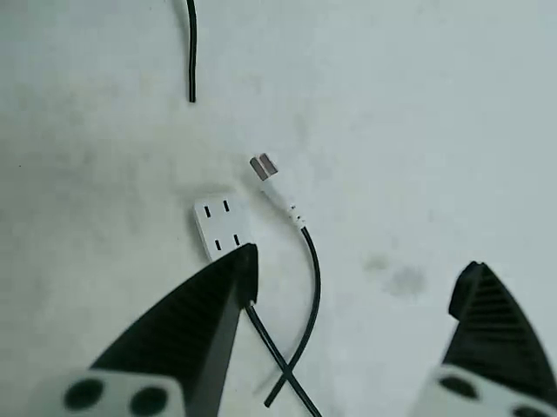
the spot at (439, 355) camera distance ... 27 cm
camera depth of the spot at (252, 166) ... 25 cm
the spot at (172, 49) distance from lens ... 26 cm
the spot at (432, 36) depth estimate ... 26 cm
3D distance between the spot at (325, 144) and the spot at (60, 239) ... 19 cm
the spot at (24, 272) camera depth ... 27 cm
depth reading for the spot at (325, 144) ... 26 cm
